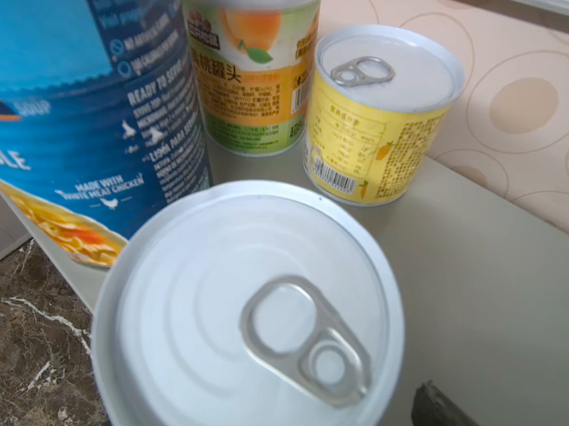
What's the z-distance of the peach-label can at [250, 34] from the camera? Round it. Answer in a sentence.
Relative to the camera, the peach-label can at [250, 34] sits at a depth of 13 cm.

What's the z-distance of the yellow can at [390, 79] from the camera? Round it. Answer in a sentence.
Relative to the camera, the yellow can at [390, 79] sits at a depth of 14 cm.

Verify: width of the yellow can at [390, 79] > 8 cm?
no

